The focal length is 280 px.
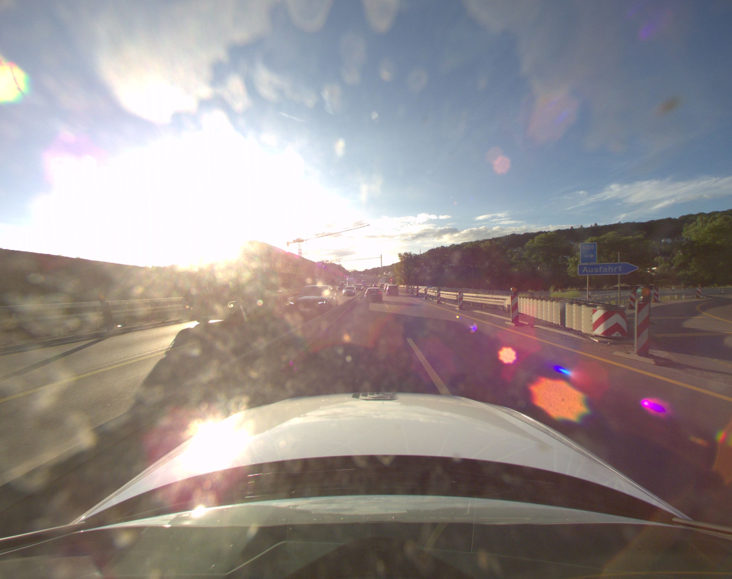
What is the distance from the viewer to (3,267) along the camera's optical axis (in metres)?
15.4

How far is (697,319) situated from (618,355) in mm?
13282

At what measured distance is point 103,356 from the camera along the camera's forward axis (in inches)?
262

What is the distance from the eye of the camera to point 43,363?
6.05 m

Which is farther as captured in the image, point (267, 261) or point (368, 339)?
point (267, 261)

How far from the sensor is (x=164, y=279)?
1061 inches

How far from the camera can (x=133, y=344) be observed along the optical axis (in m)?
8.09

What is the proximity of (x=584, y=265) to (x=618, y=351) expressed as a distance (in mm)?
8067

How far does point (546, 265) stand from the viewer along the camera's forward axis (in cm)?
1299

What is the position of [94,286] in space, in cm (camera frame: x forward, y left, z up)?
(1905, 1838, 19)

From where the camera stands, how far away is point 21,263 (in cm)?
1676

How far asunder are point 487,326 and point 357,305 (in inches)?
530

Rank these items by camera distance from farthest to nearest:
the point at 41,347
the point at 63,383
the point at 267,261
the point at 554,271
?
the point at 267,261, the point at 554,271, the point at 41,347, the point at 63,383

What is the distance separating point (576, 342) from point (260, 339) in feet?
29.2

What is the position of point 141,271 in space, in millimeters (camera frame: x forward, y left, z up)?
(25627, 20551, 1648)

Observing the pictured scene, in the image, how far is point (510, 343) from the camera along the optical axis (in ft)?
24.0

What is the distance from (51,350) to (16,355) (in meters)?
0.56

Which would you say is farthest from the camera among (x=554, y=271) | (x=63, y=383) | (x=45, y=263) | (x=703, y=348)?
(x=45, y=263)

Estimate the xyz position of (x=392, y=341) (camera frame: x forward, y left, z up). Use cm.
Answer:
(778, -76, -146)

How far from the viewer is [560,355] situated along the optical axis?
601cm

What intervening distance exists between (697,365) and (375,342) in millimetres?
6508

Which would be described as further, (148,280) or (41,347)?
(148,280)

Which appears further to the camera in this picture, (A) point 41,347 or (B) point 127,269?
(B) point 127,269
